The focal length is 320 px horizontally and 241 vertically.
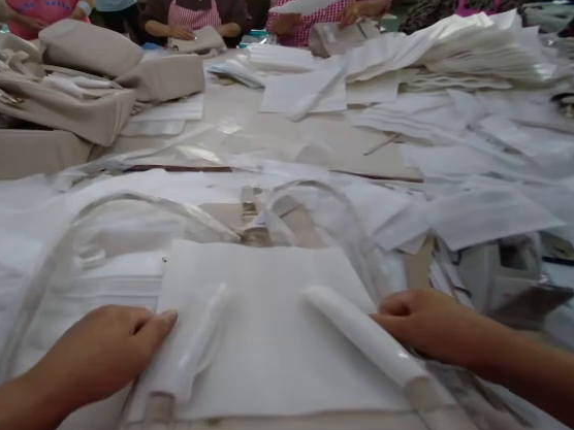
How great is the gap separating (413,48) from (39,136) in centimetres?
97.5

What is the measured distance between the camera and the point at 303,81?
0.904m

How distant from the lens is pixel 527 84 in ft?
2.958

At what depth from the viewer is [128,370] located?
0.263 meters

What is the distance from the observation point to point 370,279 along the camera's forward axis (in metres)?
0.482

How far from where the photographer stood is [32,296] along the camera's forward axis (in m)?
0.360

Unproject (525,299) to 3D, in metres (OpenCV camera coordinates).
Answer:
(0.251, 0.113, 0.439)

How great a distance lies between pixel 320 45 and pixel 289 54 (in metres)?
0.283

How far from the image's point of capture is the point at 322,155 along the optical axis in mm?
688

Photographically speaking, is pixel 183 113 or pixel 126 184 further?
pixel 183 113

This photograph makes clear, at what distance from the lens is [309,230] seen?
534 millimetres

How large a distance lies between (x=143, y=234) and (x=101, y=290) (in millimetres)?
109

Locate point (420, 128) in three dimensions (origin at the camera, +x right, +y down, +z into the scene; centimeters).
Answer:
(31.7, -28.2, 81.2)

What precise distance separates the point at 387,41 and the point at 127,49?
78.1 centimetres

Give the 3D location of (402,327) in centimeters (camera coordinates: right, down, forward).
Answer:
(9.6, 12.6, 34.2)

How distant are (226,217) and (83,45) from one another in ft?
2.631

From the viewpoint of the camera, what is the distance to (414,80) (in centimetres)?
92.1

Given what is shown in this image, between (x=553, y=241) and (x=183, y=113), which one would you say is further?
(x=183, y=113)

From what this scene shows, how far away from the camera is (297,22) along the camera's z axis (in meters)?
1.297

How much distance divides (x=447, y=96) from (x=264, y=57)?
579 millimetres
